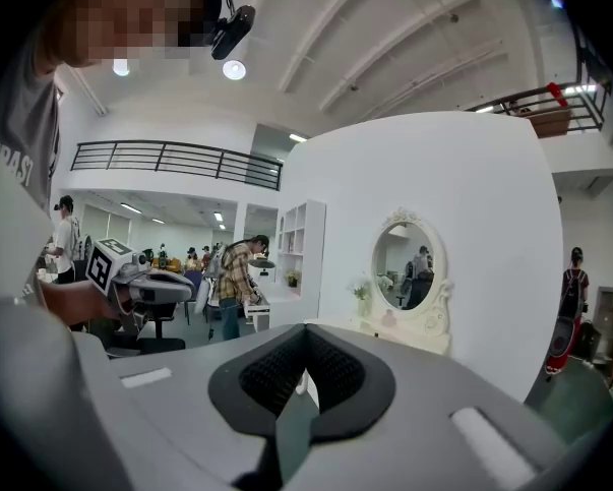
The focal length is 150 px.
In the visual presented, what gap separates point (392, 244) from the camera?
101.7 cm

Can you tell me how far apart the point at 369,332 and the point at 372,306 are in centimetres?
20.0

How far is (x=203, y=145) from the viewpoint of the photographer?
3071 mm

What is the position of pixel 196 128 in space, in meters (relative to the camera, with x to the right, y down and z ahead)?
(-3.015, -3.195, 3.060)

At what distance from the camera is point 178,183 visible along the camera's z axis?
2.81 meters

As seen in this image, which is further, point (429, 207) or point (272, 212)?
point (272, 212)

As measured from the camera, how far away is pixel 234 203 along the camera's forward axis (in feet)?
11.44

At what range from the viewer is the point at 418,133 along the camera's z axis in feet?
2.70

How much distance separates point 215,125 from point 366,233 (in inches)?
195.52

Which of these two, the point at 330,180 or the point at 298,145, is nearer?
the point at 330,180

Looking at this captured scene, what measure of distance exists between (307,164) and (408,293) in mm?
2491

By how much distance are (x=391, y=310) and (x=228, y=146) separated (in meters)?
4.88

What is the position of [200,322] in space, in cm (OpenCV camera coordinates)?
(-176.2, 129.1, 211.5)

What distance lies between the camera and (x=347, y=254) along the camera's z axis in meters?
1.43

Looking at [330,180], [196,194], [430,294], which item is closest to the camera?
[430,294]

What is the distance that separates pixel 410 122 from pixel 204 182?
3.93 metres

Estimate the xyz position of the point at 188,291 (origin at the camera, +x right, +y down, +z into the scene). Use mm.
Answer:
(-187, 73, 205)

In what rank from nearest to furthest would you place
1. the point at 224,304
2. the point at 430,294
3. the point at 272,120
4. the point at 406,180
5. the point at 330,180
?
the point at 430,294, the point at 406,180, the point at 224,304, the point at 330,180, the point at 272,120

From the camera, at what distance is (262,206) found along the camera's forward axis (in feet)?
12.01

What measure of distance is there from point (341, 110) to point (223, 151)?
4225 mm

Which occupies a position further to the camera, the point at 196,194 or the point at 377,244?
the point at 196,194

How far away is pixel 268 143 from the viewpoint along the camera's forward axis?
4.36 meters

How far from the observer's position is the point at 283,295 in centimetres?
181.5
